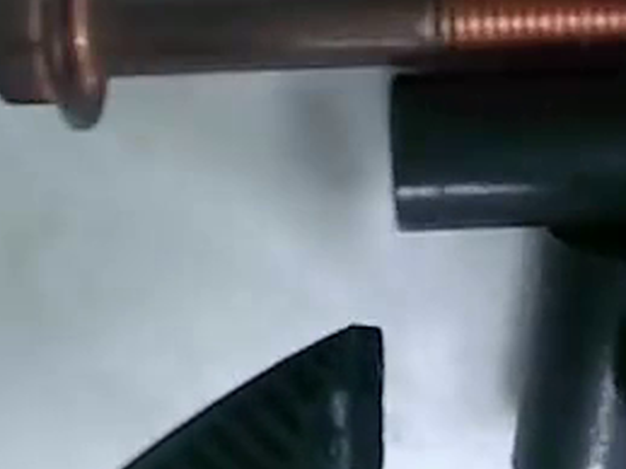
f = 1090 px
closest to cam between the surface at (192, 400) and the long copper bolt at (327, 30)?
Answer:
the long copper bolt at (327, 30)
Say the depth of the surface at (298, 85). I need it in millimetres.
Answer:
122 millimetres
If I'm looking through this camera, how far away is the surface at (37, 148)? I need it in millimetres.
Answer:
129 millimetres
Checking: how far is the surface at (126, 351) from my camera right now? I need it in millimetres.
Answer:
140 millimetres
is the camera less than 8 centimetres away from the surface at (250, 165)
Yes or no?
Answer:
no
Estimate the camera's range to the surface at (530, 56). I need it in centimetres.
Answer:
11.1 centimetres
